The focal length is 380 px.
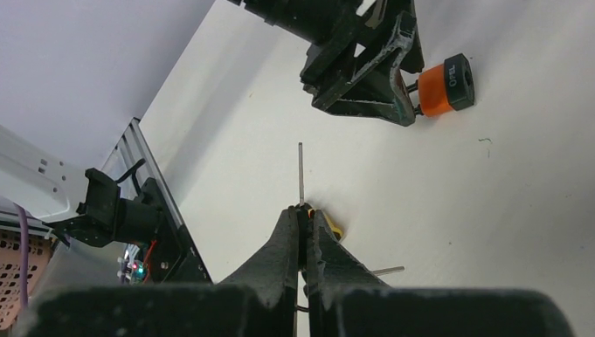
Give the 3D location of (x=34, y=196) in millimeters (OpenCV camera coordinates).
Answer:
(-286, 31, 417)

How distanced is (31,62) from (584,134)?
79.2 centimetres

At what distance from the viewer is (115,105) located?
2.536ft

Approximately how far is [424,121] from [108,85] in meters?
0.641

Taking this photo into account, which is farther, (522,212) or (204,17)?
(204,17)

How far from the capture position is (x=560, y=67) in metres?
0.278

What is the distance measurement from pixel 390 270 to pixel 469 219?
7.7cm

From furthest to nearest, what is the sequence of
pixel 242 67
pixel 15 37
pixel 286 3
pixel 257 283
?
pixel 15 37 > pixel 242 67 > pixel 286 3 > pixel 257 283

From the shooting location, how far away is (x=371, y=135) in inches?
14.73

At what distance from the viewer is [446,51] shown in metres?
0.348

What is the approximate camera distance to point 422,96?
32.7 centimetres

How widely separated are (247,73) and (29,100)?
0.431m

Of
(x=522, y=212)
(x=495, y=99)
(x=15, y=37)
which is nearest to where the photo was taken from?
(x=522, y=212)

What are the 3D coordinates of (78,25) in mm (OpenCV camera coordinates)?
(-382, -249, 669)

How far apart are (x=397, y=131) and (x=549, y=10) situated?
0.506 ft

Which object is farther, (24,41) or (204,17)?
(204,17)

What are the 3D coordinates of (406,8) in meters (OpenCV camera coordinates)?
(0.063, -0.092, 0.216)

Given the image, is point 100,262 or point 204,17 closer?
point 100,262

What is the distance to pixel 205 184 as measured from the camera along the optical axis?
0.543 metres

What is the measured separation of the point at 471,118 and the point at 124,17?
645mm

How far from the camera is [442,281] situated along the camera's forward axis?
0.285 meters

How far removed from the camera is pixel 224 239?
0.476 meters

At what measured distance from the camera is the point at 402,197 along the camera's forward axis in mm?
330
